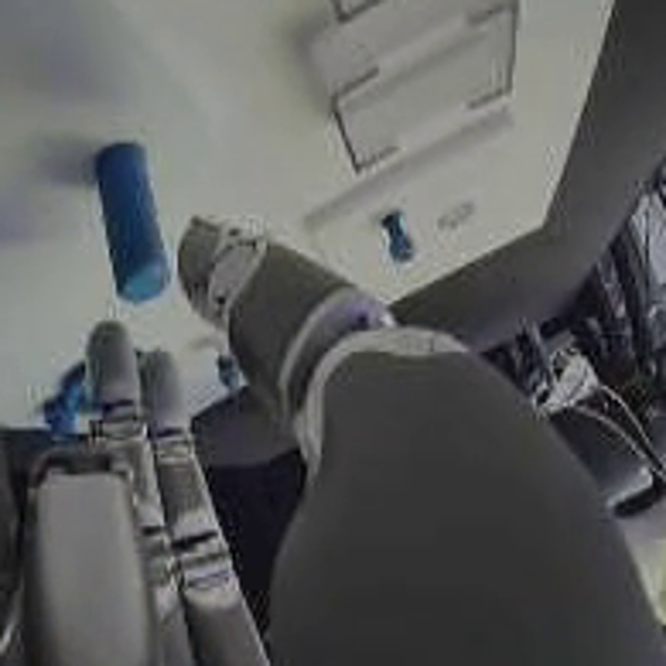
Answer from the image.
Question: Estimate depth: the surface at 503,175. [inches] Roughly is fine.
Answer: 10 in

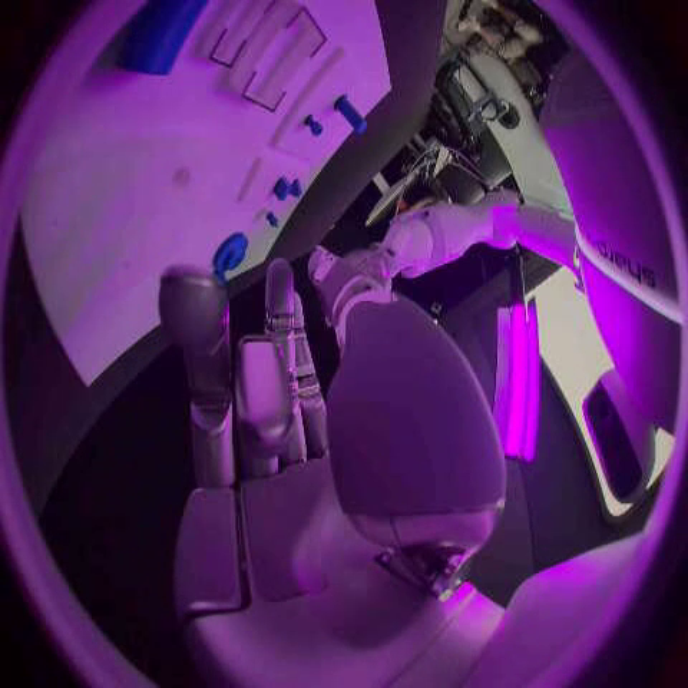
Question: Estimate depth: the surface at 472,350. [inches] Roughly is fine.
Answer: 76 in

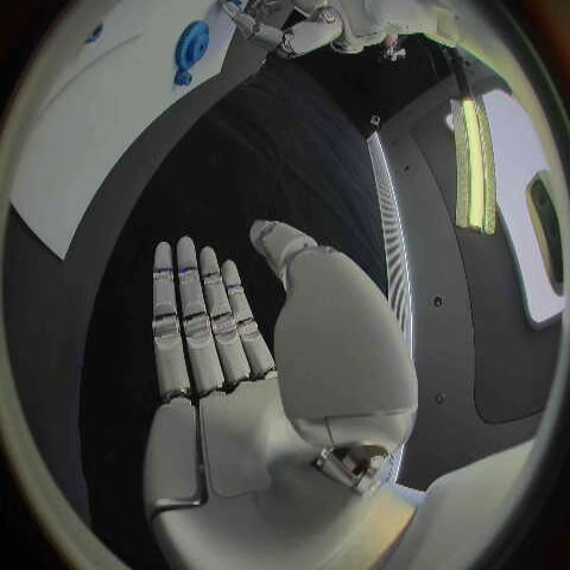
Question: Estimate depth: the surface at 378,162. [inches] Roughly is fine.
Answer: 70 in

